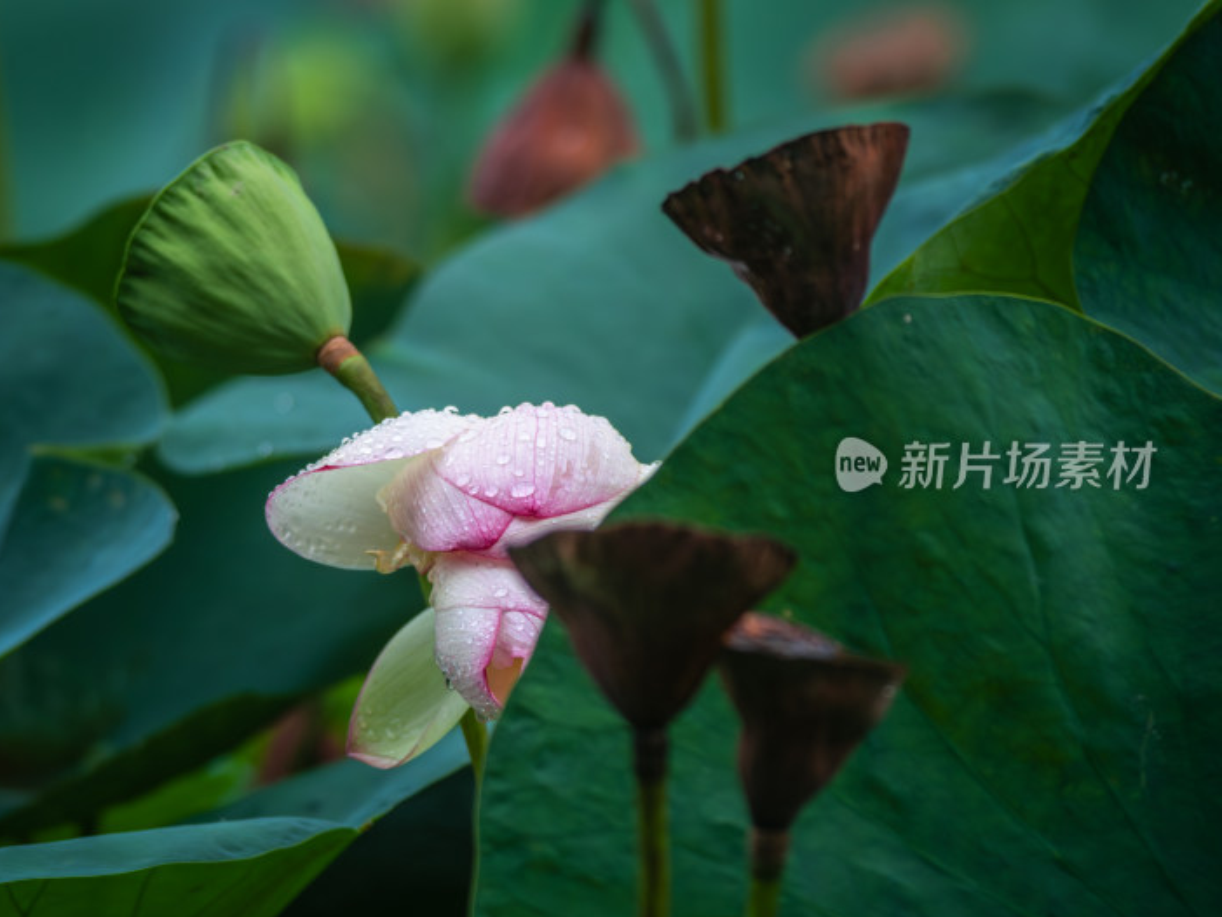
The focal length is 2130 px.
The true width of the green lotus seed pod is 8 cm.
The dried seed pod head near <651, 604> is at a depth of 61 cm.
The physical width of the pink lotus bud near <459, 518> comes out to 14 cm.
